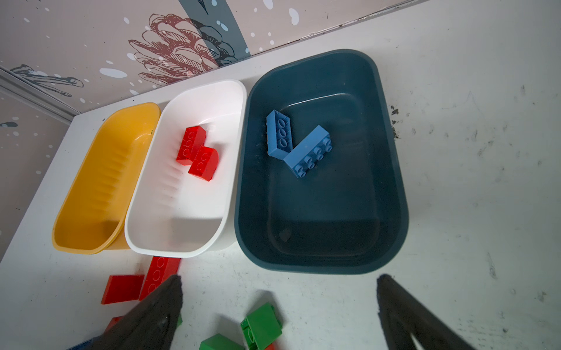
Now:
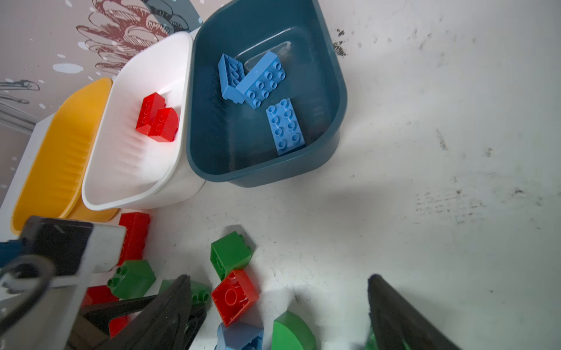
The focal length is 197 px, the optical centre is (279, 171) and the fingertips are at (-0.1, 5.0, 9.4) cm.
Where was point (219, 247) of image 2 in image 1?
[252, 319]
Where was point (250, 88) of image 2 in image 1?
[299, 163]
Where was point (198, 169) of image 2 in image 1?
[244, 245]
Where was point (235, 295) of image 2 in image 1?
out of view
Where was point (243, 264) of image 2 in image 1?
[273, 341]
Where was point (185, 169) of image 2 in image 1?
[228, 233]
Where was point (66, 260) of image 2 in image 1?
out of view
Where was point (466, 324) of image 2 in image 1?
out of view
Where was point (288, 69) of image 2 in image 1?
[335, 140]
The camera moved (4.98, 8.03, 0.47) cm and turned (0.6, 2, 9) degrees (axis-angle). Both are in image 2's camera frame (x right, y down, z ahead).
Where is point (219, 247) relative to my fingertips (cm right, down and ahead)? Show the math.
In image 1: (252, 319)
Lens distortion: small
Without the rotation = (252, 319) rotated by (-0.6, -2, -9) degrees = (269, 326)
Disparity in y = 326 - 247 = 79 px
Pixels from centre = 326 - 171 = 155 px
Depth = (focal length · move down - pixels from centre · move ahead) / disparity = (197 · 8.03 - 155 · 0.47) / 79 = (1581.91 - 72.85) / 79 = 1509.06 / 79 = 19.1 cm
Right of the camera ≈ -5.9 cm
Down from the camera ≈ 6.9 cm
From the fingertips = (right, down, depth) - fingertips = (-5.9, 6.9, 19.1) - (-0.1, 5.0, 9.4) = (-5.8, 1.9, 9.7) cm
Would the fingertips close on that exact spot? no
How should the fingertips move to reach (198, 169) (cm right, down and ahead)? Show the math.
In image 1: (244, 245)
Lens distortion: small
Without the rotation = (244, 245) rotated by (-0.6, -2, -9) degrees = (249, 253)
Disparity in y = 253 - 169 = 84 px
Pixels from centre = 253 - 171 = 82 px
Depth = (focal length · move down - pixels from centre · move ahead) / disparity = (197 · 8.03 - 82 · 0.47) / 84 = (1581.91 - 38.54) / 84 = 1543.37 / 84 = 18.4 cm
Right of the camera = (x - centre x) · depth / focal length = (198 - 279) · 18.4 / 197 = -7.6 cm
Down from the camera = (y - centre y) · depth / focal length = (169 - 171) · 18.4 / 197 = -0.2 cm
From the fingertips = (right, down, depth) - fingertips = (-7.6, -0.2, 18.4) - (-0.1, 5.0, 9.4) = (-7.5, -5.2, 9.0) cm
Would the fingertips close on that exact spot? no
